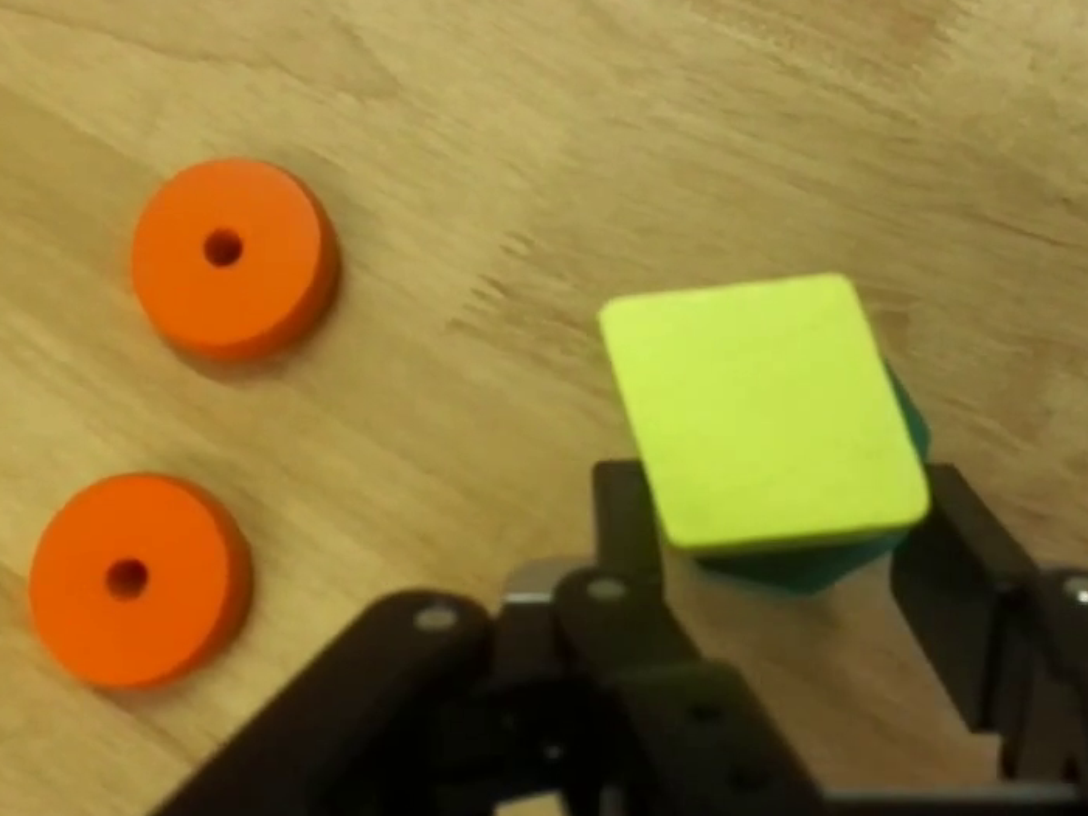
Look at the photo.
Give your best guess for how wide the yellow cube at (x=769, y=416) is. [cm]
Roughly 3.5 cm.

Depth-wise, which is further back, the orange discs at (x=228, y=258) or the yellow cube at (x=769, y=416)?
The orange discs.

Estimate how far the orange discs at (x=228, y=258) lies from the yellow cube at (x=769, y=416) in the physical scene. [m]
Roughly 0.112 m.

